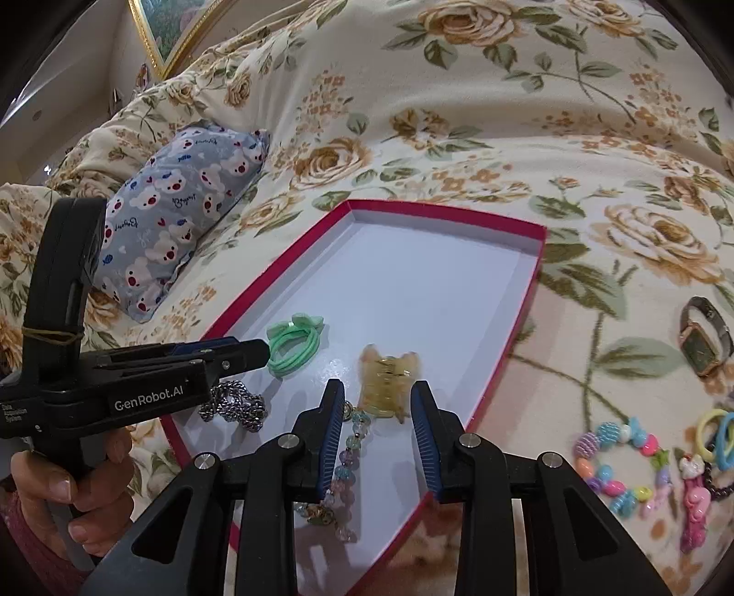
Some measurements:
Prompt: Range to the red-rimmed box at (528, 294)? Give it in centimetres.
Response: ~15.3 cm

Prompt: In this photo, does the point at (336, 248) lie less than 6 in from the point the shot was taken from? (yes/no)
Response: No

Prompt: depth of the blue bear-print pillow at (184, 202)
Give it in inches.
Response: ~19.1 in

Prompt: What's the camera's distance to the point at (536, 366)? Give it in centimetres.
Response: ~14.7 cm

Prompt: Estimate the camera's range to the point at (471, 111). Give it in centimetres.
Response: ~35.4 cm

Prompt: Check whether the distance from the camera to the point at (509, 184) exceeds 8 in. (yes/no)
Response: Yes

